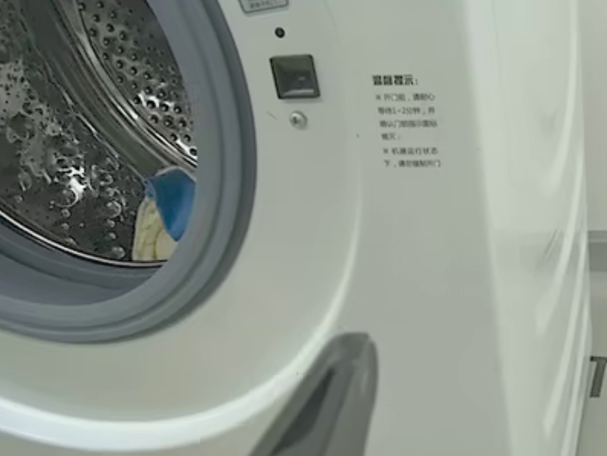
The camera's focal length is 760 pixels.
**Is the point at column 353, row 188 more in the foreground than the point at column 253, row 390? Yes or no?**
yes

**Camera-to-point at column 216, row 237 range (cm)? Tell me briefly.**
Looks like 40.0 centimetres.

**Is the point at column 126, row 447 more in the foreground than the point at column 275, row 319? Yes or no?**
no

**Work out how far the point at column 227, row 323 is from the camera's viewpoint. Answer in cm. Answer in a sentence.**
Its depth is about 42.8 centimetres.

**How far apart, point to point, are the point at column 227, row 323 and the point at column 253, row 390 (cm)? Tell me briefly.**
Roughly 4.4 centimetres.

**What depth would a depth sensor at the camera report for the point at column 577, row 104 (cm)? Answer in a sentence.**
I'd estimate 64.2 centimetres.

